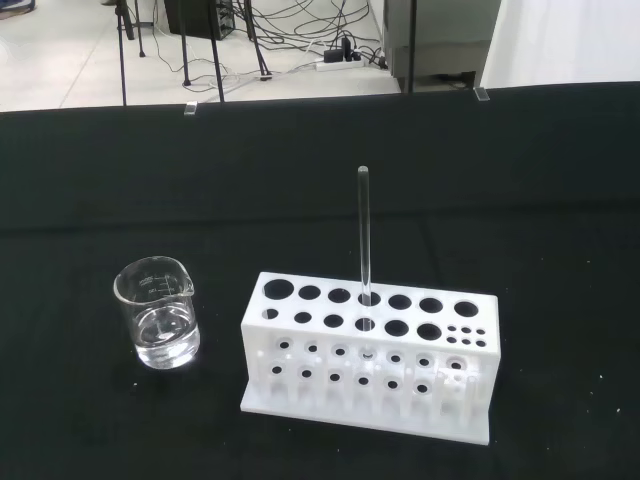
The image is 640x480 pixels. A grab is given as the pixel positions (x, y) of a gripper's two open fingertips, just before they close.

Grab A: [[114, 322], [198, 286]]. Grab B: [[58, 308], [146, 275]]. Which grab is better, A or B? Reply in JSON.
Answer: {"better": "A", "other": "finger_hits_object"}

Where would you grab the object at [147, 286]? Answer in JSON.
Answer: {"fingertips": [[109, 313], [200, 285]]}

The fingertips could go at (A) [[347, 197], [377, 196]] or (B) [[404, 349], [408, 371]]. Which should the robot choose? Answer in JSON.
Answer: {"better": "A", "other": "too_narrow"}

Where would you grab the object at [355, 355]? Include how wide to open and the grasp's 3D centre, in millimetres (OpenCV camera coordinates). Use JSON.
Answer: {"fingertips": [[333, 192], [398, 200]], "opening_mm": 51, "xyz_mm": [33, -34, 469]}

